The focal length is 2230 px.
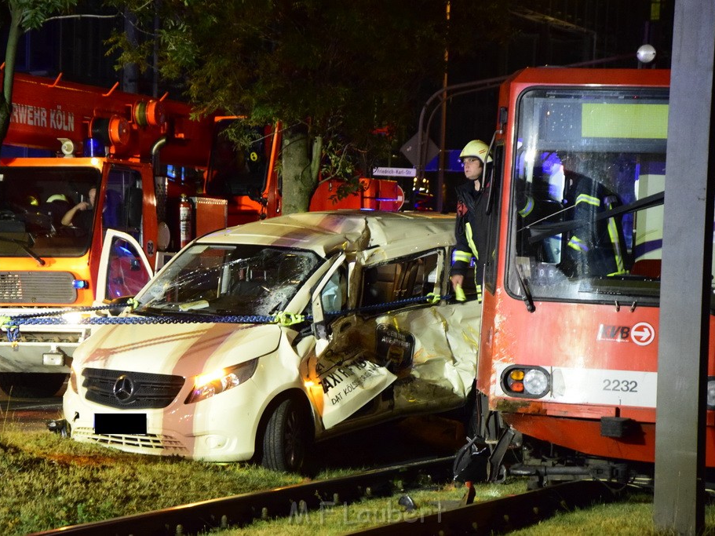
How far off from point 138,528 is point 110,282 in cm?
986

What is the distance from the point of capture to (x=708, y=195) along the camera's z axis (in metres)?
11.9

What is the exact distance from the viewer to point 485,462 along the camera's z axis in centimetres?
1474

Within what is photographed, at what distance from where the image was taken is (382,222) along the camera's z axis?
19.8 metres

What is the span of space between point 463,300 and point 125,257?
442 centimetres

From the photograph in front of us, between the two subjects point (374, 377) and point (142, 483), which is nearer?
point (142, 483)

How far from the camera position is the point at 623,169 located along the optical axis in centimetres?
1377

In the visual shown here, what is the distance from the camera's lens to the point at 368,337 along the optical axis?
18359mm

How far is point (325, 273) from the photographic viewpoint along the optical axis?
17.7 meters

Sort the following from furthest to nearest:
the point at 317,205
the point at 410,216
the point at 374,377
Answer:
the point at 317,205, the point at 410,216, the point at 374,377

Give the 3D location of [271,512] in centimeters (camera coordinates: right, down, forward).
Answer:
(-55, 157, 1431)

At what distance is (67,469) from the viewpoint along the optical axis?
15.0 meters

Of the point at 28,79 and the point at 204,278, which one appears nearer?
the point at 204,278

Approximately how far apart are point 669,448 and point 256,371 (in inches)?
169

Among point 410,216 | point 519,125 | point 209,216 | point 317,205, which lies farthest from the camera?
point 317,205

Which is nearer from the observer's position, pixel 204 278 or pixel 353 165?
pixel 204 278

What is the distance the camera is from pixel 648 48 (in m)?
14.8

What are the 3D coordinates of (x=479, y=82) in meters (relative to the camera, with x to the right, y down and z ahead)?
(2.23, -3.38, 40.74)

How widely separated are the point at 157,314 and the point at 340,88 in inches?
368

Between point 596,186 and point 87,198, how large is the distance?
32.7 feet

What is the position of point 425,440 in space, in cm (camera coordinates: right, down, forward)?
(62, 157, 2037)

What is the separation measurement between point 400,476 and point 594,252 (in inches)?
133

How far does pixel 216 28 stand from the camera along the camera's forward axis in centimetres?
2665
